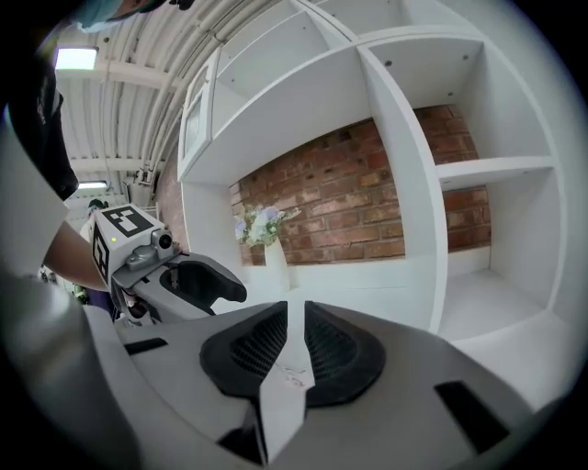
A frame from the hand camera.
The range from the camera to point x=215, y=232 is 59.4 centimeters.
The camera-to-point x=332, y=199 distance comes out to 48.9 centimeters.
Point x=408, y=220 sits 24.9 centimeters from the camera.
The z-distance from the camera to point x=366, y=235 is 44.7 centimeters.
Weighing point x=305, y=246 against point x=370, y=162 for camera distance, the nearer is point x=370, y=162.
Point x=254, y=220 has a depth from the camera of 42.7 centimeters.
